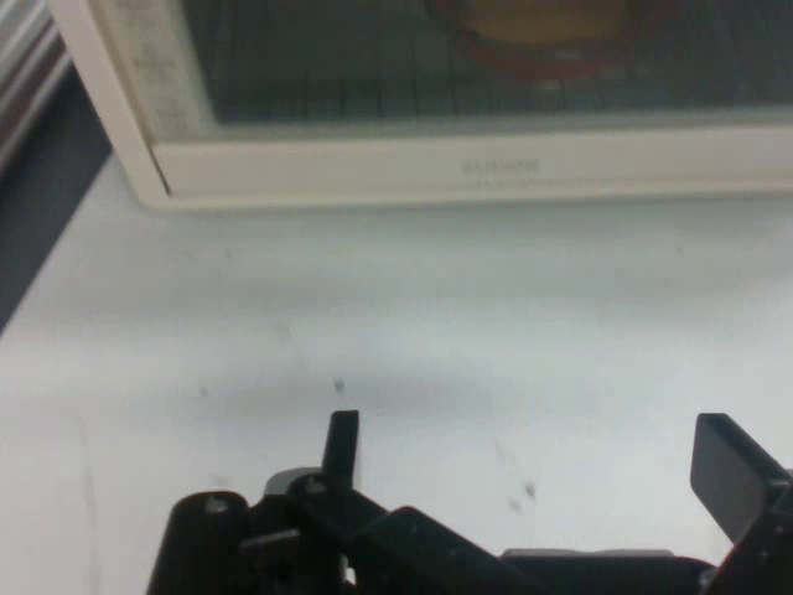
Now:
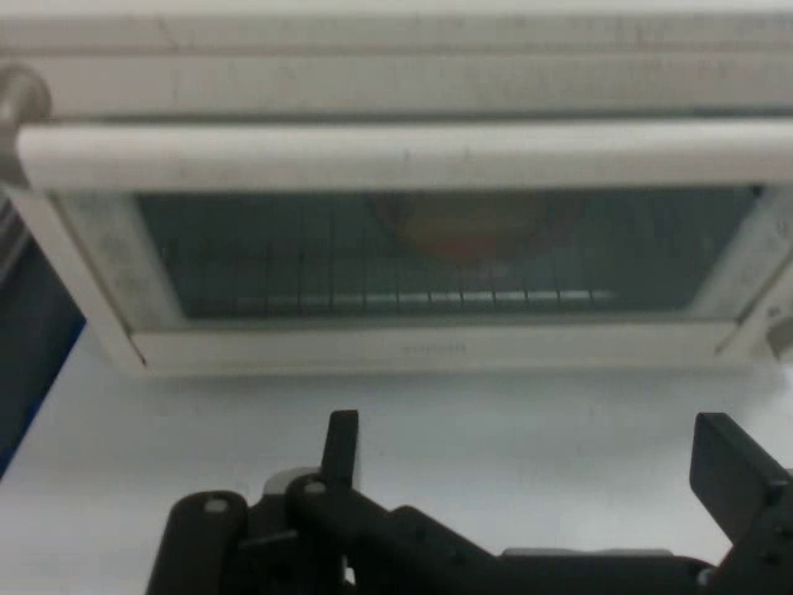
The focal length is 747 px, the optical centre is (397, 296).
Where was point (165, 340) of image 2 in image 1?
[192, 154]
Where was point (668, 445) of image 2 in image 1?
[768, 280]
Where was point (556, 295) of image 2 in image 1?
[642, 99]
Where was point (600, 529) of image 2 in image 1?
[695, 367]
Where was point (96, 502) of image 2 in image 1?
[118, 347]
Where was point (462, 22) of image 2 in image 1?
out of view
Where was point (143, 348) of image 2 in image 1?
[166, 168]
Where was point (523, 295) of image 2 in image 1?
[603, 101]
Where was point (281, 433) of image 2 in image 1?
[325, 276]
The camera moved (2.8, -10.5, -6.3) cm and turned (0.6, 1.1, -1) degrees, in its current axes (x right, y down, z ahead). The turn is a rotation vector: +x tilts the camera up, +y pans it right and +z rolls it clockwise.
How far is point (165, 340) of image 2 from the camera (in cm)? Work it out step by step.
Same point in image 1: (192, 154)
Lens distortion: small
Without the rotation = (192, 154) rotated by (-0.6, -1.1, 1) degrees = (179, 158)
Parallax in y = 158 - 340 = -182 px
Pixels from centre = 158 - 296 = -138 px
Depth = (focal length × move down - pixels from centre × move ahead) / parallax = (747 × (-10.5) - (-138) × (-6.3)) / (-182) = (-7843.5 - 869.4) / (-182) = -8712.9 / (-182) = 47.9 cm
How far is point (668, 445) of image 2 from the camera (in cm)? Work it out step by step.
Same point in image 1: (768, 280)
Lens distortion: small
Without the rotation = (768, 280) rotated by (-0.6, -1.1, 1) degrees = (750, 294)
Parallax in y = 294 - 445 = -151 px
Pixels from centre = 294 - 296 = -2 px
Depth = (focal length × move down - pixels from centre × move ahead) / parallax = (747 × (-10.5) - (-2) × (-6.3)) / (-151) = (-7843.5 - 12.6) / (-151) = -7856.1 / (-151) = 52.0 cm
